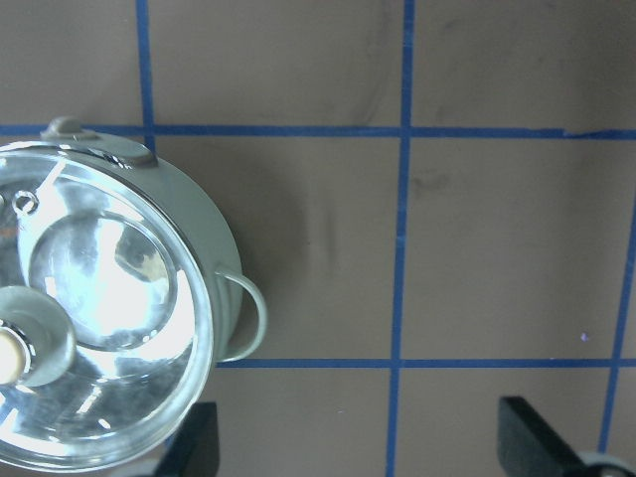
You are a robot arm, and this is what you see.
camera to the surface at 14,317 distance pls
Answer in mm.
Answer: roughly 280 mm
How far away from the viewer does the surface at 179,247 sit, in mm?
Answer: roughly 319 mm
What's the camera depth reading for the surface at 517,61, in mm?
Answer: roughly 423 mm
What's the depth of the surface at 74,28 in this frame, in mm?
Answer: roughly 412 mm
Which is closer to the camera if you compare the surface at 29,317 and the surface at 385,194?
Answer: the surface at 29,317
